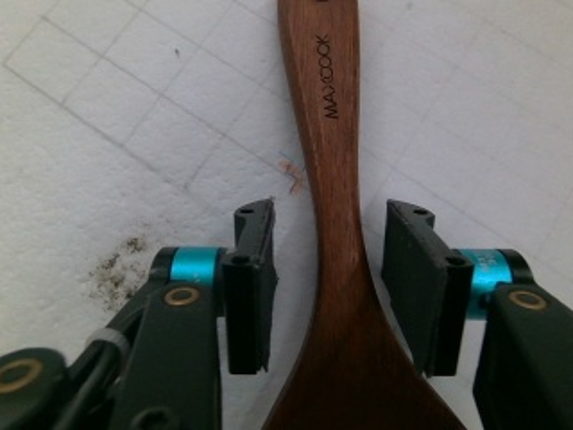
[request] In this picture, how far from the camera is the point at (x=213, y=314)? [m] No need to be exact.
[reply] Approximately 0.06 m.
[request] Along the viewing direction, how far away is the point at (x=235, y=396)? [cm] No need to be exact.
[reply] Roughly 10 cm from the viewpoint.
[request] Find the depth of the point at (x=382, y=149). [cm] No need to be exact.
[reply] About 11 cm from the camera.
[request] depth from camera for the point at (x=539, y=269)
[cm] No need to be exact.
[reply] Estimated at 11 cm.
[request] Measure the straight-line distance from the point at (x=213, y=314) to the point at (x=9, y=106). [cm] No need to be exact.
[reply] roughly 10 cm
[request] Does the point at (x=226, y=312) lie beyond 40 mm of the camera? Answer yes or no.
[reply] yes
